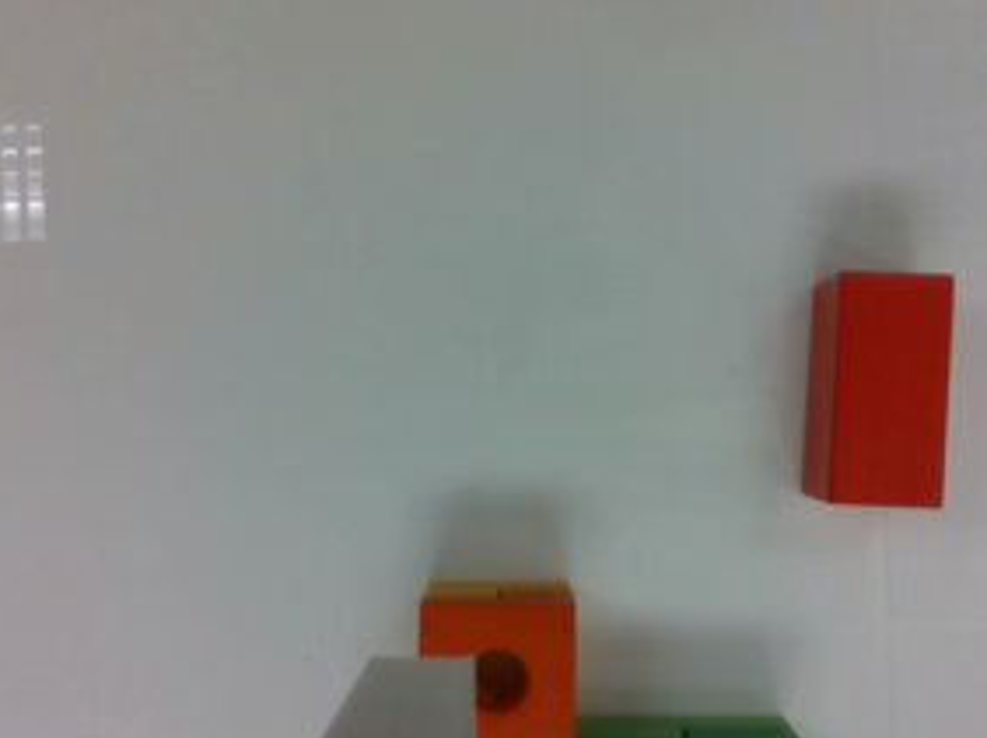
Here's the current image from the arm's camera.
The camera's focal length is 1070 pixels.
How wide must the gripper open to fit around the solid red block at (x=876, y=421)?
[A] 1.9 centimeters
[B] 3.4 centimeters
[B] 3.4 centimeters
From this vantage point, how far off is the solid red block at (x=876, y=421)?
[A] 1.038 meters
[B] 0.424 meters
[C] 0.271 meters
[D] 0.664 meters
[C] 0.271 meters
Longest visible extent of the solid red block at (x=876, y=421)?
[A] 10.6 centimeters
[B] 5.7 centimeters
[B] 5.7 centimeters
